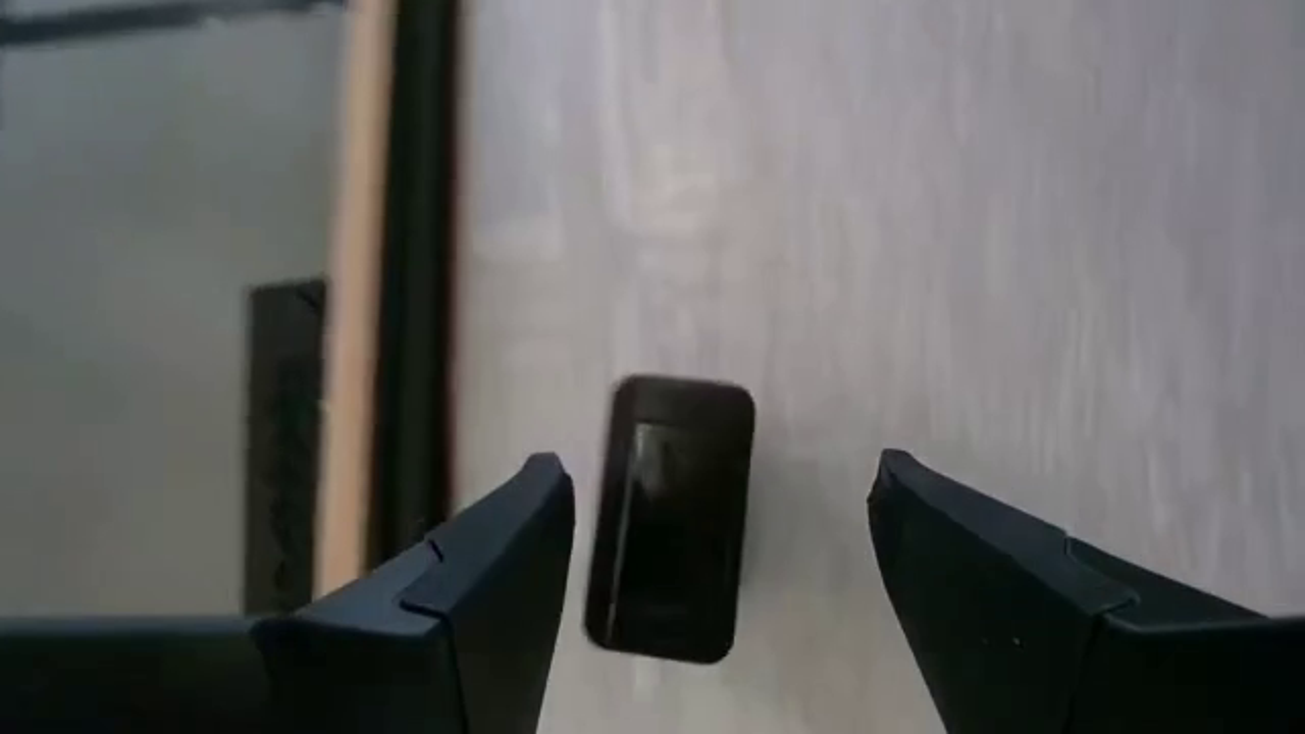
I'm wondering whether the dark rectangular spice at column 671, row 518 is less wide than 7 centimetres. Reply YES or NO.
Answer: YES
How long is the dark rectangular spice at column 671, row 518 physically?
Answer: around 5.7 centimetres
